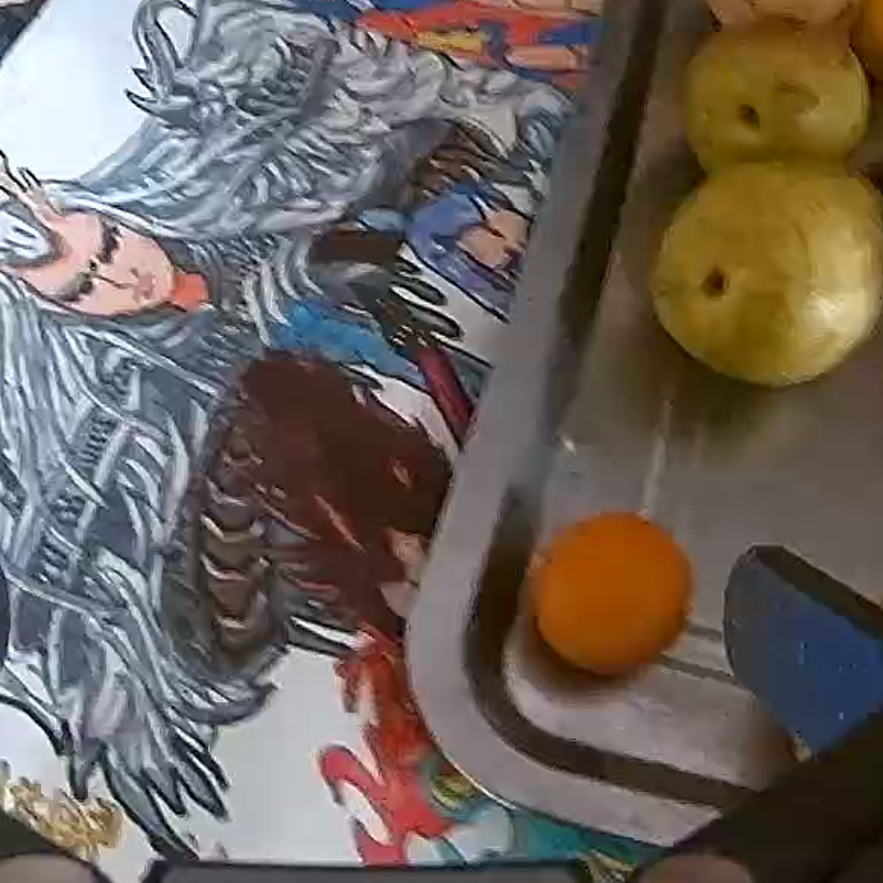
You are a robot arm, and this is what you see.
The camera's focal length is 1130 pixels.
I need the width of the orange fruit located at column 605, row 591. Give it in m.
approximately 0.033 meters
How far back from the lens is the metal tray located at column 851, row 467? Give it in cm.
approximately 25.8 centimeters
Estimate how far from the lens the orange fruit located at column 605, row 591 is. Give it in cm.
approximately 21.6 centimeters
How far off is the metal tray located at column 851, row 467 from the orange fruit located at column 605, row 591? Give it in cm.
approximately 8.5 centimeters
